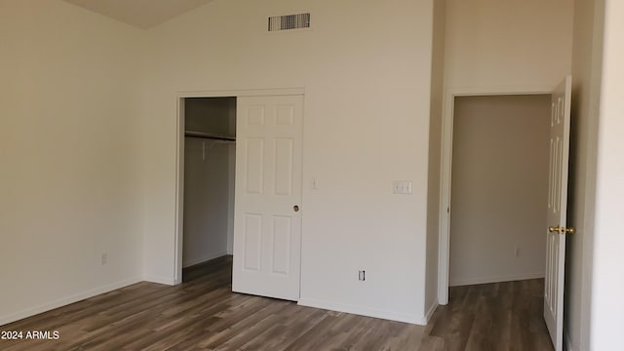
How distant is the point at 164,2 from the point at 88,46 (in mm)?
855

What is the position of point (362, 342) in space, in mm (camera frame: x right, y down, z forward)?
(397, 1321, 3820)

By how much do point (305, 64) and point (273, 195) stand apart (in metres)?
1.35

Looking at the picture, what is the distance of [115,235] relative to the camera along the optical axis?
16.8 ft

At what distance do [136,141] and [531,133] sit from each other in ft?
15.3

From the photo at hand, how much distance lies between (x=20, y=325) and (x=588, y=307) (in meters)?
4.21

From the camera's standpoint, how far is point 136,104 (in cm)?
532

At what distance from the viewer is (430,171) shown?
14.3ft

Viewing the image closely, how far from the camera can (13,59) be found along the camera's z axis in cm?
401

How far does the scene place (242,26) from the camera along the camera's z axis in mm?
4957

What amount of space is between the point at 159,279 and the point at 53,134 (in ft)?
6.46

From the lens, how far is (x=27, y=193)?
416cm

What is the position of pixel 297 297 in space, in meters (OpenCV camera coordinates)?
(-0.14, 1.21, 4.80)

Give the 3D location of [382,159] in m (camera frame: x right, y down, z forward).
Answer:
(0.64, -0.15, 4.38)

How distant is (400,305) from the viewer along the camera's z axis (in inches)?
171

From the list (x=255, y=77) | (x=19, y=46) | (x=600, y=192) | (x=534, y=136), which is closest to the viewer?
(x=600, y=192)

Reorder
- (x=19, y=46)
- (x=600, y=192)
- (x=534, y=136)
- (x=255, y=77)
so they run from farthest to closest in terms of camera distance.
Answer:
(x=534, y=136) → (x=255, y=77) → (x=19, y=46) → (x=600, y=192)

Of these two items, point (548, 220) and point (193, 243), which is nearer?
point (548, 220)

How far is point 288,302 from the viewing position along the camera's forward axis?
4.82 meters

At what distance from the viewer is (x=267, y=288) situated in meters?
4.97

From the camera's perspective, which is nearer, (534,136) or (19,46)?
(19,46)

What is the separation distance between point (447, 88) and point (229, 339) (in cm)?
312

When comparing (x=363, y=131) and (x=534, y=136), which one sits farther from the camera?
(x=534, y=136)
